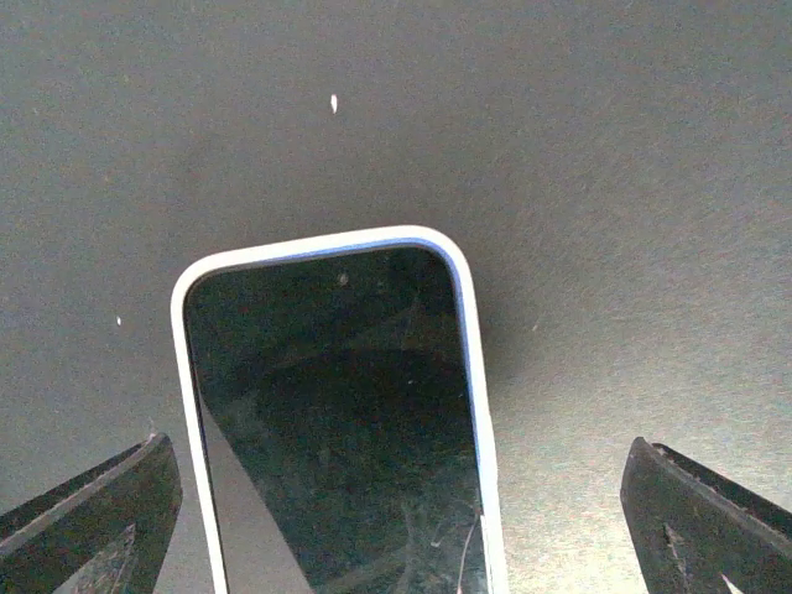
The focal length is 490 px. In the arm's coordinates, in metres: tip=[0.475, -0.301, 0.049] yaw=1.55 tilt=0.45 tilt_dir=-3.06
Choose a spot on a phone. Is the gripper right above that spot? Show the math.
Phone: at (328, 352)
Going straight down, the gripper lands at: (406, 434)
Gap right in the picture ≈ -0.019 m
Gap up in the picture ≈ 0.021 m
Picture right, in the arm's axes = (cos(yaw), sin(yaw)) = (cos(1.55), sin(1.55)) = (0.021, 1.000)
Picture up, in the arm's axes = (-sin(yaw), cos(yaw)) = (-1.000, 0.021)
Move = gap right × picture right + gap up × picture up = -0.019 × (0.021, 1.000) + 0.021 × (-1.000, 0.021) = (-0.021, -0.019) m
New position = tip + move = (0.475, -0.301) + (-0.021, -0.019) = (0.454, -0.320) m
Length of the move = √((-0.021)² + (-0.019)²) = 0.028 m
Lined up (within 0.02 m)? 0.028 ≥ 0.02, so no
